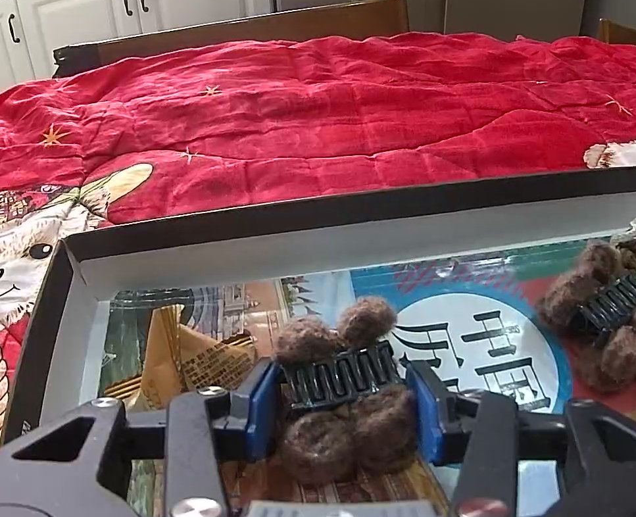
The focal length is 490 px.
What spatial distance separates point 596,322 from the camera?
15.3cm

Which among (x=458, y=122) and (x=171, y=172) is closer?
(x=171, y=172)

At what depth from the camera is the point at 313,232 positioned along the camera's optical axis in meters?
0.207

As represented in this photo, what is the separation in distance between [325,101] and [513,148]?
13.7cm

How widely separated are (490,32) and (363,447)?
137.8 cm

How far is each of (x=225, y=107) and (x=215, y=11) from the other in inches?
52.35

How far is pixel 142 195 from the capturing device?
0.276 meters

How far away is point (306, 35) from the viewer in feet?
1.813

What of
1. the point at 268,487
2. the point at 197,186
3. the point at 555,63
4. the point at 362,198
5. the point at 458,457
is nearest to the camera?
the point at 458,457

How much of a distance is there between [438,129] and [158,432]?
27.9 centimetres

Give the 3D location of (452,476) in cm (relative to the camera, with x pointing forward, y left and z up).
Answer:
(14.5, -4.3, -7.2)

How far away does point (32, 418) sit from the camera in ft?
0.459

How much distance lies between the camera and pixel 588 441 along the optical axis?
73 mm

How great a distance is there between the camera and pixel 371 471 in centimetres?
13.8

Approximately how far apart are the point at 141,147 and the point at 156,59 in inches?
6.09

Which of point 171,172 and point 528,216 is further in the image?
point 171,172

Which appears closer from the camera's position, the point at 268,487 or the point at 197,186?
the point at 268,487

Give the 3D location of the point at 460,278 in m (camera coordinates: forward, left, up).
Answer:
(0.206, -0.062, -0.009)

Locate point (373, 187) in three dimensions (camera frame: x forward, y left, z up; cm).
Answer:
(27.1, -3.1, 4.0)

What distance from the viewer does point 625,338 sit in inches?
5.67

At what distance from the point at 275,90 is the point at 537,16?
3.974 feet

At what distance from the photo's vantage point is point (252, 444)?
0.103 m

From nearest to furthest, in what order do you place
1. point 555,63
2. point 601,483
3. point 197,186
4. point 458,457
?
point 601,483 < point 458,457 < point 197,186 < point 555,63
